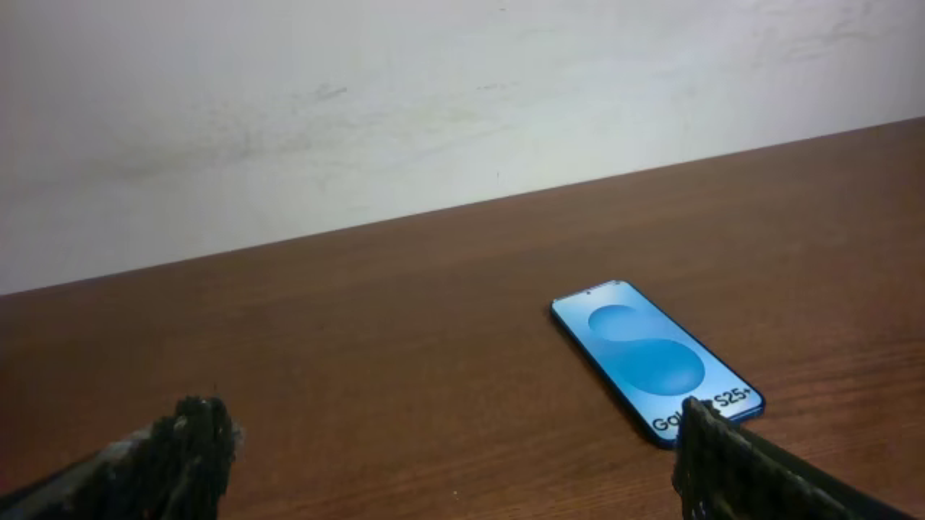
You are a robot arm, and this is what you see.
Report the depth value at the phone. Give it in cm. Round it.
32

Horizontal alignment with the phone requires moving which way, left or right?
right

